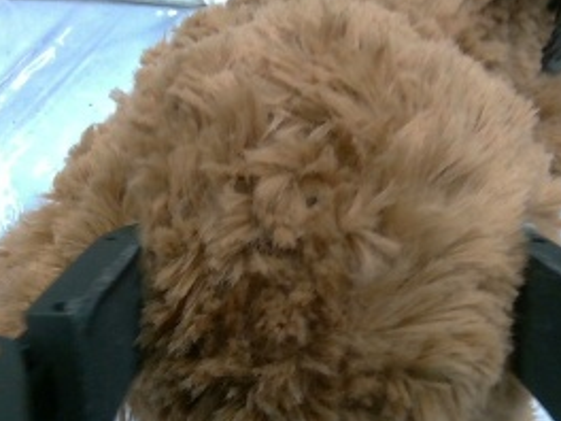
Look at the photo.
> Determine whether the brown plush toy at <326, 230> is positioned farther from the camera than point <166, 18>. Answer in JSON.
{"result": false}
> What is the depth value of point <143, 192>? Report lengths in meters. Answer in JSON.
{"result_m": 0.089}
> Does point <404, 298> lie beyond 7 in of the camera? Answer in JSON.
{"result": false}
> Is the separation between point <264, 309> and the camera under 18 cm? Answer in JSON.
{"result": true}
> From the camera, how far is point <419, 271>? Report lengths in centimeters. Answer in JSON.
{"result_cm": 8.0}
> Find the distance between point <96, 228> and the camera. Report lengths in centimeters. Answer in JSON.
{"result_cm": 9.6}
